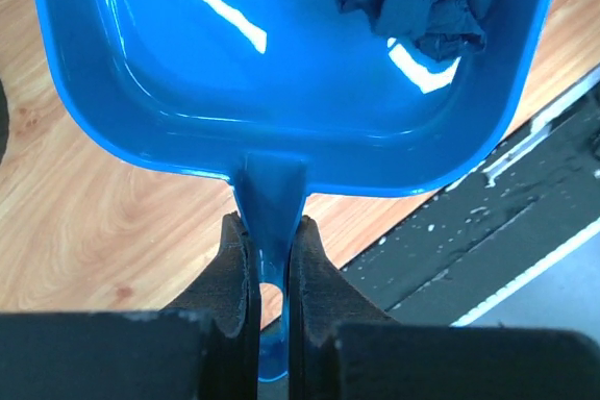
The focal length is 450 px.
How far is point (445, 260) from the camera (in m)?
0.41
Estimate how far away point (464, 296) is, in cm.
41.8
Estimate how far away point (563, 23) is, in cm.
34.5
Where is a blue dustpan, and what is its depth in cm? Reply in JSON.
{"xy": [234, 84], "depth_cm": 12.9}
